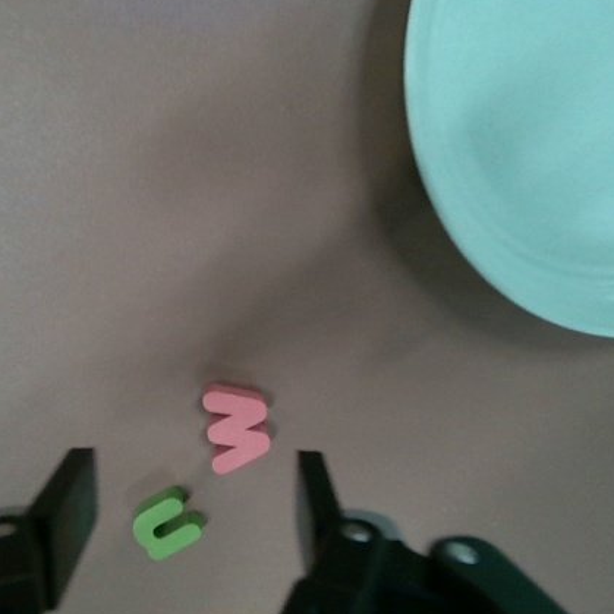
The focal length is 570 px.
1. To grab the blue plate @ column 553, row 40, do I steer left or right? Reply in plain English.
Looks like right.
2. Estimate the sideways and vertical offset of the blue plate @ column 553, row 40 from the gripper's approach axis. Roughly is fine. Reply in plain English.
Move the gripper 0.13 m right and 0.14 m up.
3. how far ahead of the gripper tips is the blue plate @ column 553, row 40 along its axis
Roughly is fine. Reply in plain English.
Approximately 0.05 m.
